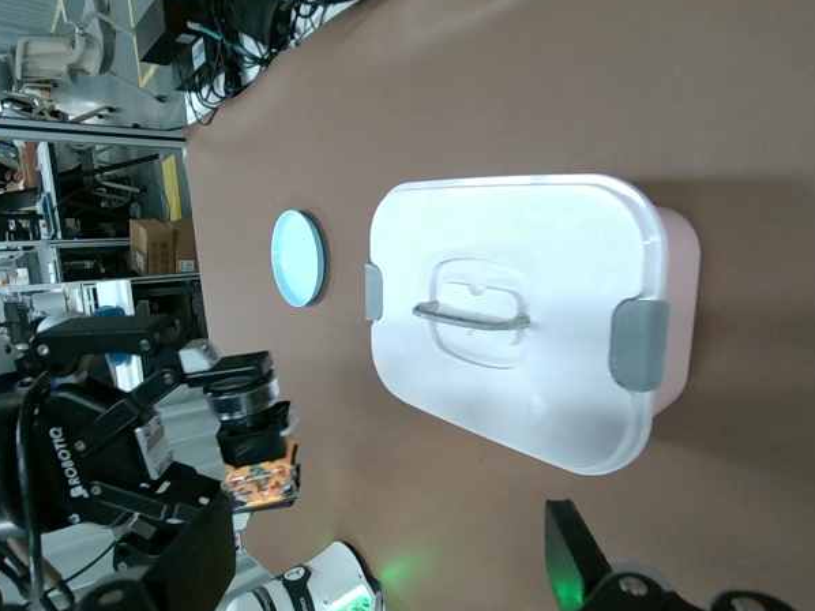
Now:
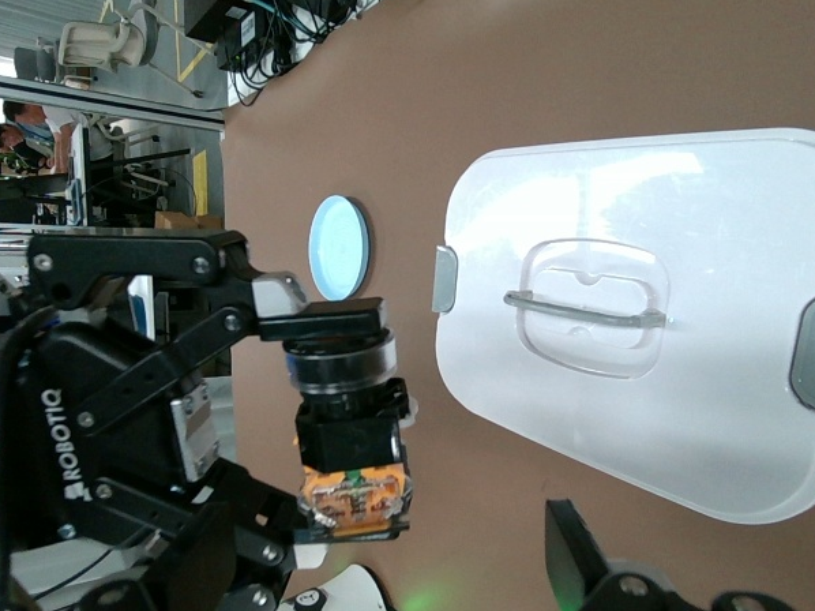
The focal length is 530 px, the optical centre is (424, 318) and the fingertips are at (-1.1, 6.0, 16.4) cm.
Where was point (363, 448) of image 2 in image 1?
[259, 450]
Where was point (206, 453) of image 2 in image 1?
[162, 460]
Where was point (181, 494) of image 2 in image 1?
[148, 488]
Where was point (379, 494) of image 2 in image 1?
[274, 478]
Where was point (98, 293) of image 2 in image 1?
[81, 363]
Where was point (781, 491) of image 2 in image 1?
[611, 448]
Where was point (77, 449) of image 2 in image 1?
[76, 464]
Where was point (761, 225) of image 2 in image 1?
[583, 249]
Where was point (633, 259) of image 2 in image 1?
[506, 274]
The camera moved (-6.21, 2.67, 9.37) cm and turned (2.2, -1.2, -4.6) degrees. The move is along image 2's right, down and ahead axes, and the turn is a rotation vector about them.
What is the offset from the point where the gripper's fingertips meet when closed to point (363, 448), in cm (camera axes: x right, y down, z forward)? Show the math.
Same point in image 1: (259, 450)
Lens distortion: small
Without the rotation = (259, 450) rotated by (-2.2, 1.2, 4.6) degrees = (259, 458)
Shift in x = 259 - 363 = -104 px
Pixels from centre = 259 - 424 = -165 px
Depth = (focal length * move right - pixels from centre * move ahead) / shift = (530 * (-6.21) - (-165) * 9.37) / (-104) = (-3291.3 - (-1546.05)) / (-104) = -1745.25 / (-104) = 16.8 cm
Right of the camera = (x - centre x) * depth / focal length = (363 - 424) * 16.8 / 530 = -1.9 cm
Down from the camera = (y - centre y) * depth / focal length = (448 - 318) * 16.8 / 530 = 4.1 cm
Offset = (right, down, depth) - fingertips = (-1.9, 4.1, 16.8) - (-1.1, 6.0, 16.4) = (-0.8, -1.9, 0.4) cm
Would closing now pinch that exact spot? no
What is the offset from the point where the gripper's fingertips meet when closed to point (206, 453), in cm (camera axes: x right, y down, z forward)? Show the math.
Same point in image 1: (162, 460)
Lens distortion: small
Without the rotation = (162, 460) rotated by (-2.2, 1.2, 4.6) degrees = (162, 459)
Shift in x = 162 - 206 = -44 px
Pixels from centre = 162 - 424 = -262 px
Depth = (focal length * move right - pixels from centre * move ahead) / shift = (530 * (-6.21) - (-262) * 9.37) / (-44) = (-3291.3 - (-2454.94)) / (-44) = -836.36 / (-44) = 19.0 cm
Right of the camera = (x - centre x) * depth / focal length = (206 - 424) * 19.0 / 530 = -7.8 cm
Down from the camera = (y - centre y) * depth / focal length = (453 - 318) * 19.0 / 530 = 4.8 cm
Offset = (right, down, depth) - fingertips = (-7.8, 4.8, 19.0) - (-1.1, 6.0, 16.4) = (-6.7, -1.2, 2.6) cm
Would closing now pinch that exact spot? no
